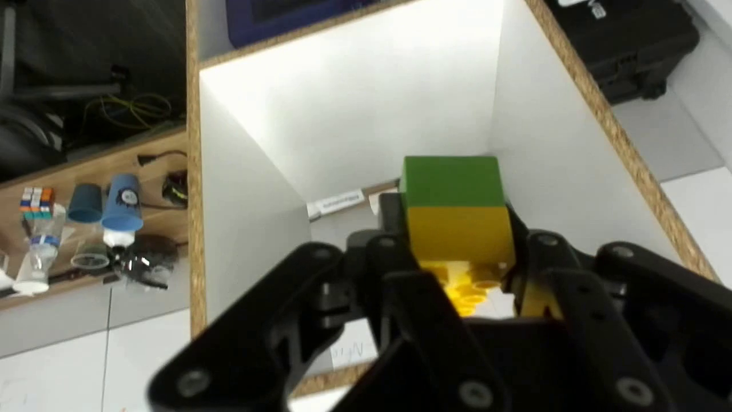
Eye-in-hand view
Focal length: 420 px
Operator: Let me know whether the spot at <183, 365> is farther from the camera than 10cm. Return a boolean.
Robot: false
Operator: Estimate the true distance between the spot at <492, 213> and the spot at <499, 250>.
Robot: 1.4cm
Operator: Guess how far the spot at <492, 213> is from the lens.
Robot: 14.3cm
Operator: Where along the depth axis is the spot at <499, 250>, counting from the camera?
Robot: 13.6cm
